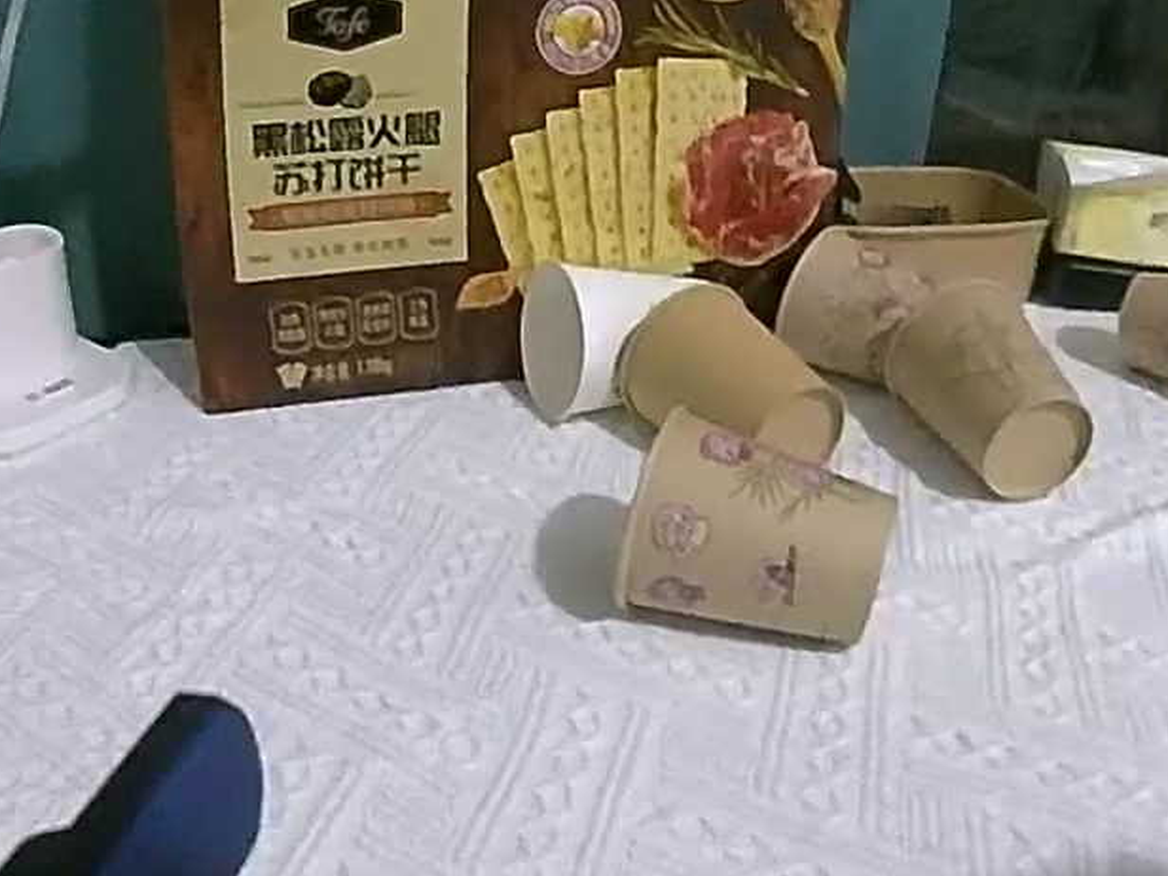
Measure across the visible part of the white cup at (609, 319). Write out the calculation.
Real span ≈ 6.1 cm
Opposite edges: (599, 408), (615, 270)
Span in the image = √((615 - 599)² + (408 - 270)²) = 139 px
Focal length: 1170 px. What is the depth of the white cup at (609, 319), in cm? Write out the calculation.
Depth = focal length · real span / span in the image = 1170 · 6.1 / 139 = 51.3 cm
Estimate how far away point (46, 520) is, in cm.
41.0
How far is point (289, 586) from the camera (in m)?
0.397
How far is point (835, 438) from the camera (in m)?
0.494
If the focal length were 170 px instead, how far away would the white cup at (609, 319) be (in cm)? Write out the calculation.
Depth = focal length · real span / span in the image = 170 · 6.1 / 139 = 7.5 cm
